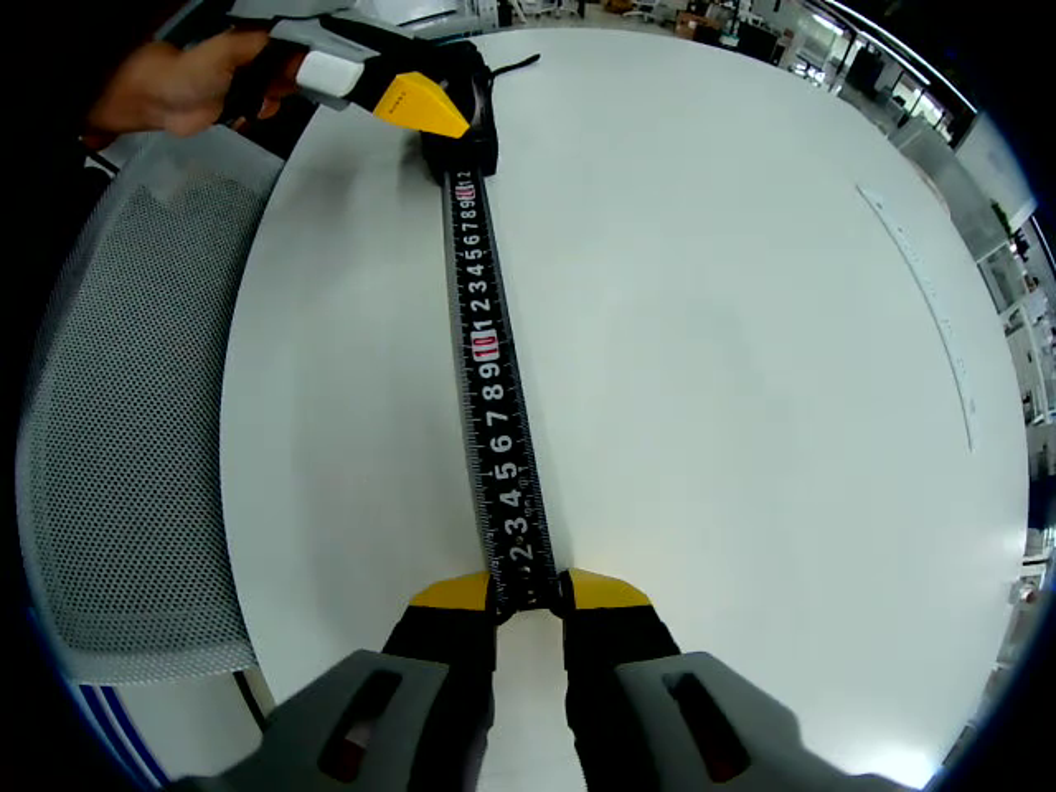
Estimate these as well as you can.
Query: Quick one: depth of the tape measure at column 504, row 477 in cm? No need to be exact.
Result: 12 centimeters
Query: Edge to edge, how wide is the tape measure at column 504, row 477 in cm? No need to be exact.
Result: 2 centimeters
